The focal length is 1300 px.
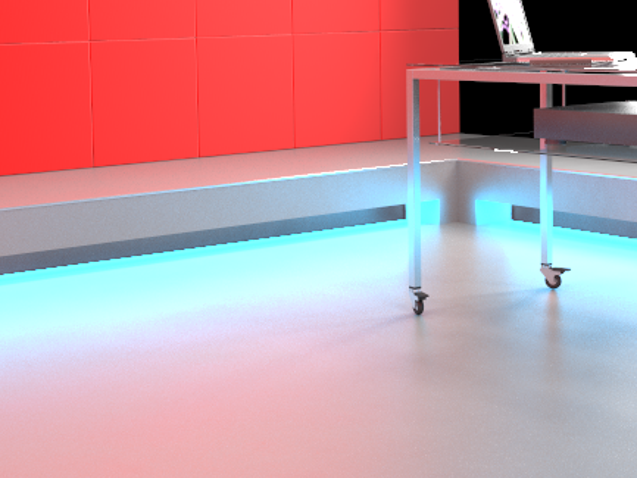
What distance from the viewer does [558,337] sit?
134 inches

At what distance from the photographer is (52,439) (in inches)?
102

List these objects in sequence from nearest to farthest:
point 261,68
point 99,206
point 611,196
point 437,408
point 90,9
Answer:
point 437,408 < point 99,206 < point 611,196 < point 90,9 < point 261,68

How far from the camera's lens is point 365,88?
592cm

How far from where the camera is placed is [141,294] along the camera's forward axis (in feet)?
12.9

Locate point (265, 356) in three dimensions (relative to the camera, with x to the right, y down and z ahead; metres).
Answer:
(-0.13, 0.29, 3.23)

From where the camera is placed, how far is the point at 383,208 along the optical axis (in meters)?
5.27

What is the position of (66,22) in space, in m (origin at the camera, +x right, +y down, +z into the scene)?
(-0.97, -0.83, 4.94)

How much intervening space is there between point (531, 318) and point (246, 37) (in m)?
2.31

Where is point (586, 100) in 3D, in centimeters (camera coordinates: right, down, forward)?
(114, -60, 570)

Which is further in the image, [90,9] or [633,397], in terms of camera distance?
[90,9]

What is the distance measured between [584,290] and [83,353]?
5.09ft

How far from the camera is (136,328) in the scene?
3.51 metres

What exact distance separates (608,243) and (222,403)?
7.54 ft

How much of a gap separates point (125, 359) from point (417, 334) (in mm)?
765

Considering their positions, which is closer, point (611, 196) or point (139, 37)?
point (611, 196)

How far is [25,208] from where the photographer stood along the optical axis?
4059mm

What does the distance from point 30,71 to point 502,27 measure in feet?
7.08

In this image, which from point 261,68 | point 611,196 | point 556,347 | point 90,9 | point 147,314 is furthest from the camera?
point 261,68

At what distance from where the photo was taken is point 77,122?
198 inches

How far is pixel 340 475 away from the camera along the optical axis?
7.91ft

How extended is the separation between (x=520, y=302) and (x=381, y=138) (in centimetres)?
231

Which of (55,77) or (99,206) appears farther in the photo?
(55,77)
